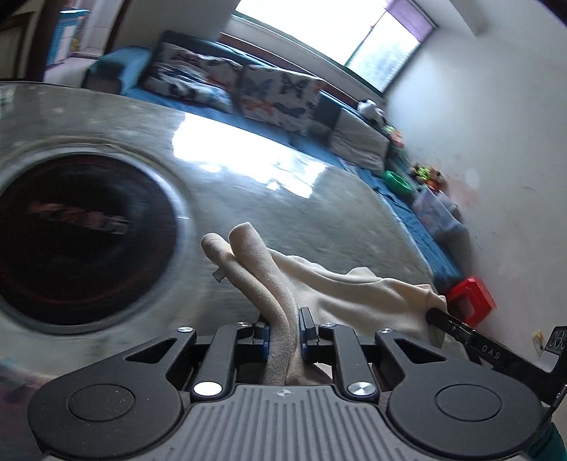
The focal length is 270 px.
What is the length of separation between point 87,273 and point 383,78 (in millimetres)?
3457

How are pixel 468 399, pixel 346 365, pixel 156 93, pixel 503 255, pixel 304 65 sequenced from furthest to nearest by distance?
pixel 304 65 → pixel 503 255 → pixel 156 93 → pixel 346 365 → pixel 468 399

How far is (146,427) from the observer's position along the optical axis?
43mm

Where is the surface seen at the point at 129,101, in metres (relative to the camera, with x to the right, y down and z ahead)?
(-0.297, -0.283, 0.380)

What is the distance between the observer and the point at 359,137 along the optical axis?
207.5cm

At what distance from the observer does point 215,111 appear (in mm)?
1399

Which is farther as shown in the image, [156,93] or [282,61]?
[282,61]

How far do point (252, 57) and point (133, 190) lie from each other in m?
1.929

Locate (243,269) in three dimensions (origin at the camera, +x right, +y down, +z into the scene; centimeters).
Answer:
(-2.3, 1.1, 14.6)

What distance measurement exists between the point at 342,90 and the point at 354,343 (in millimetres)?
3081

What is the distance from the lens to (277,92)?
5.437 ft

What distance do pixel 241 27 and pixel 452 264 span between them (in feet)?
9.013

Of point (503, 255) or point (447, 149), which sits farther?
point (447, 149)

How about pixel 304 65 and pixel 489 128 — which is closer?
pixel 489 128

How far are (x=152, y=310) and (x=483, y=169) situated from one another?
2.422 metres

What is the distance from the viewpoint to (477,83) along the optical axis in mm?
1629

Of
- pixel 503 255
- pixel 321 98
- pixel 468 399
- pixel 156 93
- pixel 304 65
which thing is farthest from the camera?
pixel 304 65

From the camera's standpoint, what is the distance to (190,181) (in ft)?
1.044

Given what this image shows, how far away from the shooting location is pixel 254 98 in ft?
5.361

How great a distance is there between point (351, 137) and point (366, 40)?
1.431 metres

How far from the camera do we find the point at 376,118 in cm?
215.9

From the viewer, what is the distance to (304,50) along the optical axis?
6.870 feet

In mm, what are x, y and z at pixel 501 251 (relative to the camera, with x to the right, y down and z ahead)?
(1646, 17, 1489)
